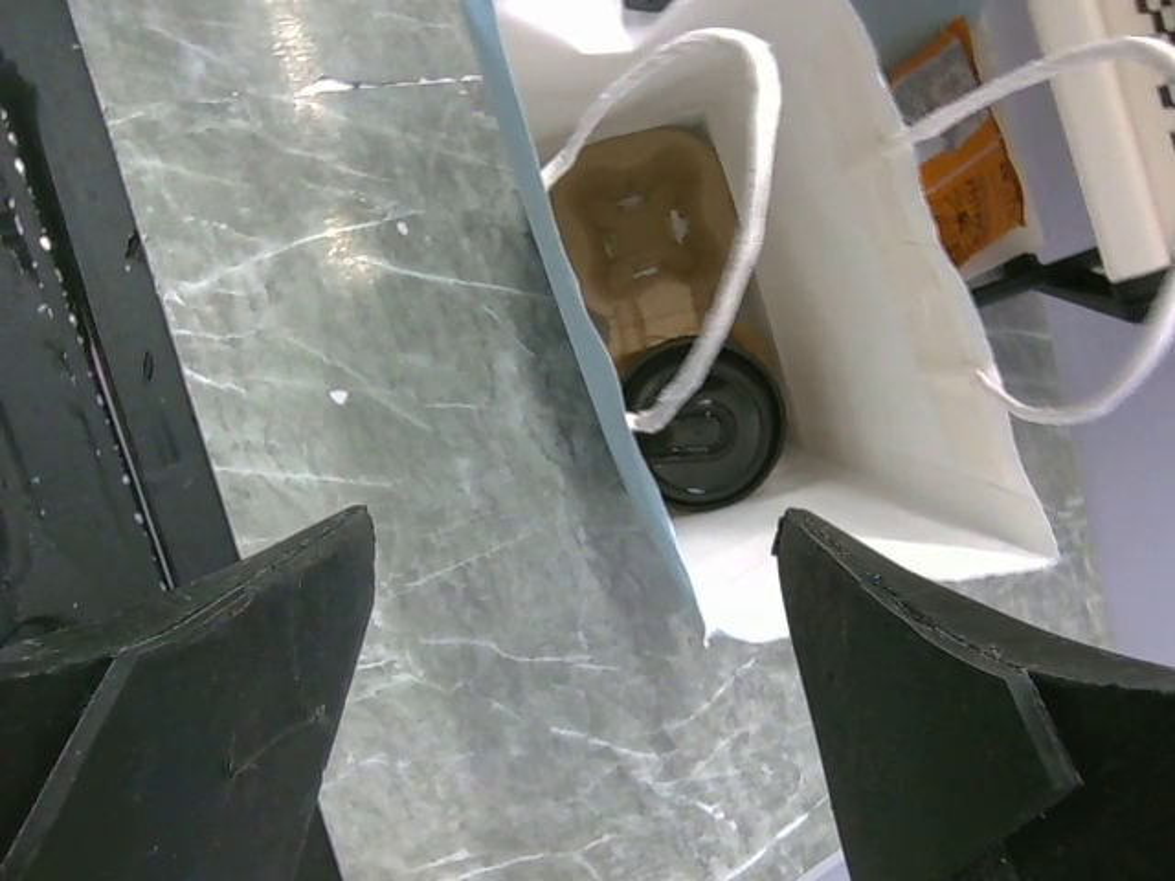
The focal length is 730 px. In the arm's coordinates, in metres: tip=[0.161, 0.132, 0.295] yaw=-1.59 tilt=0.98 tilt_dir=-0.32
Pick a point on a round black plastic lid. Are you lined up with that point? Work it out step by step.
Round black plastic lid: at (716, 454)
Going straight down, the gripper lands at: (390, 487)
Gap right in the image ≈ 0.133 m
Gap up in the image ≈ 0.018 m
Image right, in the arm's axes = (cos(yaw), sin(yaw)) = (cos(-1.59), sin(-1.59)) = (-0.019, -1.000)
Image up, in the arm's axes = (-sin(yaw), cos(yaw)) = (1.000, -0.019)
Move = gap right × image right + gap up × image up = 0.133 × (-0.019, -1.000) + 0.018 × (1.000, -0.019) = (0.015, -0.133) m
Goal = tip + move = (0.161, 0.132) + (0.015, -0.133) = (0.176, -0.001) m
Length of the move = √(0.015² + (-0.133)²) = 0.134 m
Lined up (within 0.02 m)? 0.134 ≥ 0.02, so no
